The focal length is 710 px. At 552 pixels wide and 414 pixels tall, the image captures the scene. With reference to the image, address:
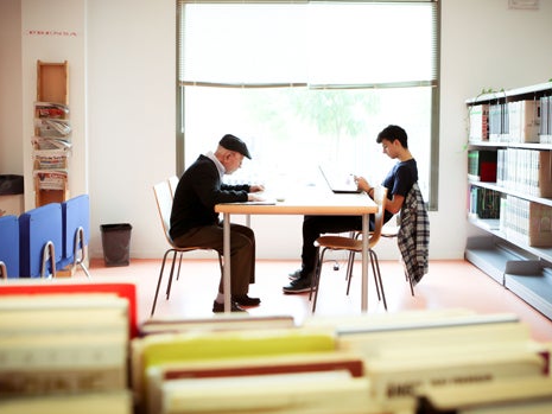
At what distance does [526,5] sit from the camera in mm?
6635

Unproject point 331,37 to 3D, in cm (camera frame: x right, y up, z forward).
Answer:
(53, 160, 665)

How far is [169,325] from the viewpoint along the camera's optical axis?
1.20m

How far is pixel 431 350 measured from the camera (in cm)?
105

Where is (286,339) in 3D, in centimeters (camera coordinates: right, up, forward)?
(2, -20, 107)

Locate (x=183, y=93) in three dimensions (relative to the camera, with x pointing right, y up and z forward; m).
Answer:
(-0.88, 1.08, 6.72)

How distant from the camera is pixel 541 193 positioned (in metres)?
4.95

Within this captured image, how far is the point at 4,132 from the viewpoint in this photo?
6.69 m

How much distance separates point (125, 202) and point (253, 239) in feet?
7.55

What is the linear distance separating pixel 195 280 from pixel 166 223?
1.16 metres

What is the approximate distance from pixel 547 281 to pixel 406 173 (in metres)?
1.49

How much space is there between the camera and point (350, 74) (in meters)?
6.65

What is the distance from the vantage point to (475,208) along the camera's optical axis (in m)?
6.47

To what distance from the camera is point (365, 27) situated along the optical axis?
6.62m

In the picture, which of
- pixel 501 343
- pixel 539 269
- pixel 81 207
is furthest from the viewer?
pixel 539 269

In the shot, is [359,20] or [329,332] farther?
[359,20]

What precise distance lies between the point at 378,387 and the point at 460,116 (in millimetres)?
6064

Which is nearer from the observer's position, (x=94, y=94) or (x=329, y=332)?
(x=329, y=332)

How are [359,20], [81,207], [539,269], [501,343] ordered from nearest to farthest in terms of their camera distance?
[501,343], [81,207], [539,269], [359,20]

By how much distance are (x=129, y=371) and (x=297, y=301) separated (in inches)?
158

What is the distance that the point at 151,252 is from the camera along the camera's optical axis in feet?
22.3

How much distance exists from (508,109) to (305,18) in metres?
2.14
